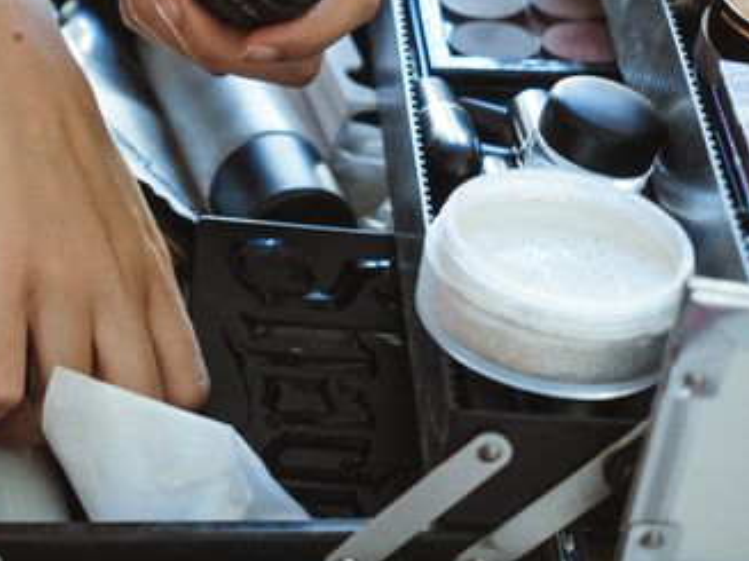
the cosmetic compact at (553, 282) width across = 3.2 in
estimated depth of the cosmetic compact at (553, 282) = 29.5 in
